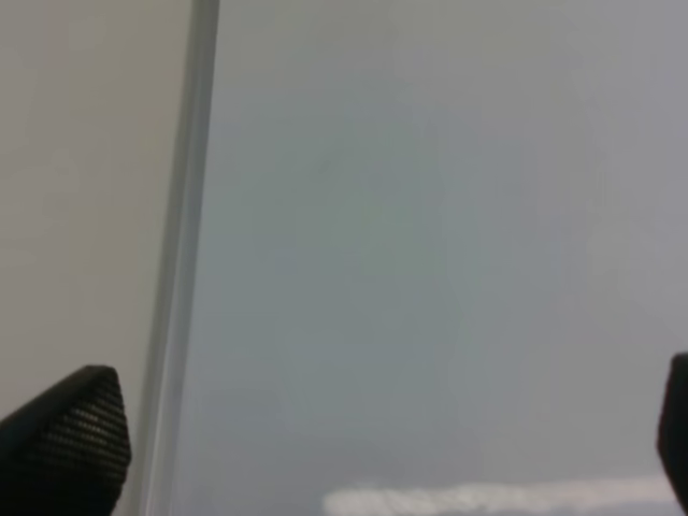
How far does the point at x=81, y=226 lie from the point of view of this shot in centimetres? 40.4
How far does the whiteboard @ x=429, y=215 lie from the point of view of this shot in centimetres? 43.7
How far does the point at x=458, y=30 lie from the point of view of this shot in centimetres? 50.4
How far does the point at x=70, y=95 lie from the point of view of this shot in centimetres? 41.5
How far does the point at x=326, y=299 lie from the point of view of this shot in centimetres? 41.8
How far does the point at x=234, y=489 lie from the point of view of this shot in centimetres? 37.3
